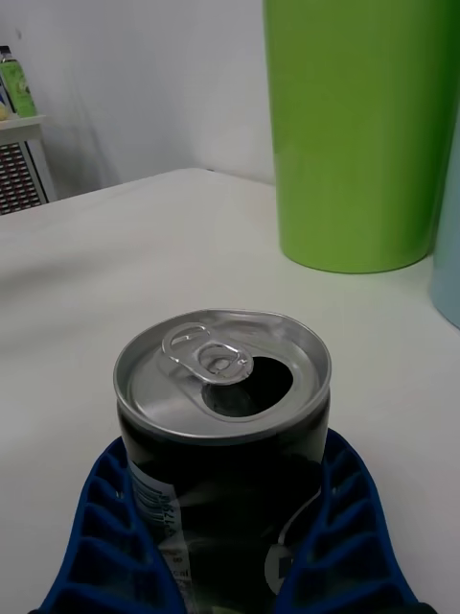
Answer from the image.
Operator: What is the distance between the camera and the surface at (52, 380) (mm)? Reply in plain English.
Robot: From the look of it, the surface at (52, 380) is 257 mm from the camera.
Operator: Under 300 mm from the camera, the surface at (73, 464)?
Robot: Yes
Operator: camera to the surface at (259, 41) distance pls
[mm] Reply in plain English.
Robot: The range from the camera to the surface at (259, 41) is 506 mm.
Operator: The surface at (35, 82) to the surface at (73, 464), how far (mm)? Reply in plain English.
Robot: The 3D distance between the surface at (35, 82) and the surface at (73, 464) comes to 1857 mm.
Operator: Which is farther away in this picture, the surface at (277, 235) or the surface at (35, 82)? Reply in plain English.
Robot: Of the surface at (277, 235) and the surface at (35, 82), the more distant from the viewpoint is the surface at (35, 82).
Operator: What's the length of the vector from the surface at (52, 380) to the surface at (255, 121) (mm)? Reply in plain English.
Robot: The distance separating the surface at (52, 380) and the surface at (255, 121) is roughly 497 mm.
